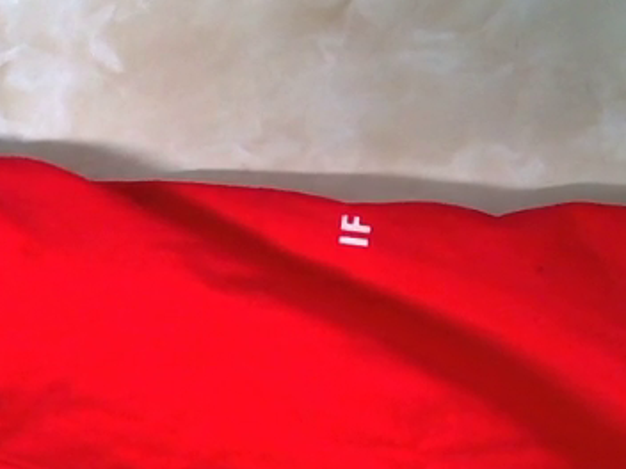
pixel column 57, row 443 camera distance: 9.3in.
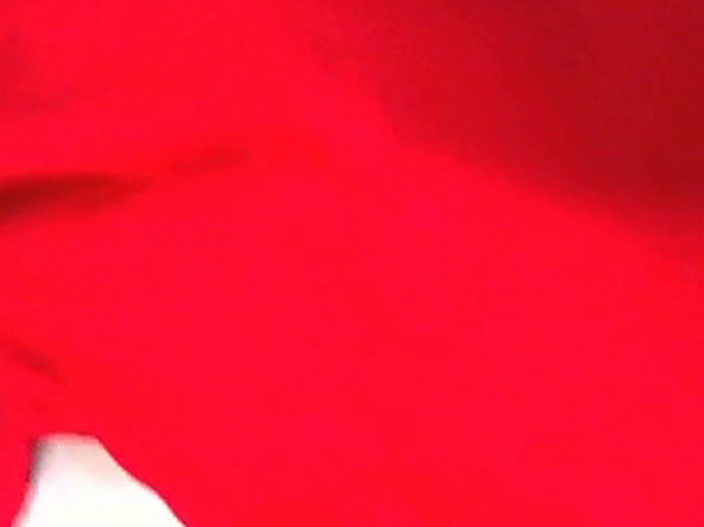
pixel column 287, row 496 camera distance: 9.4in.
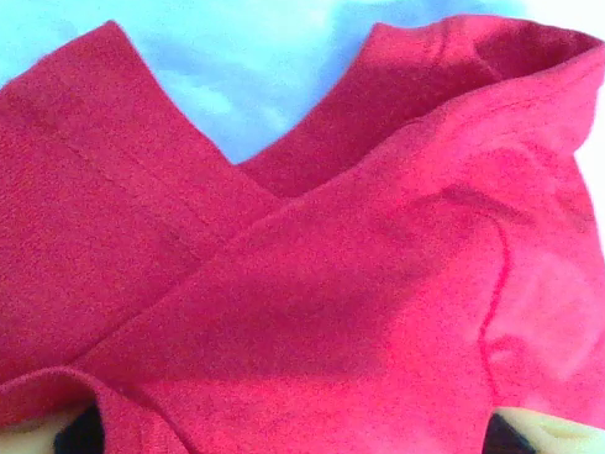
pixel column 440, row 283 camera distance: 5.4in.
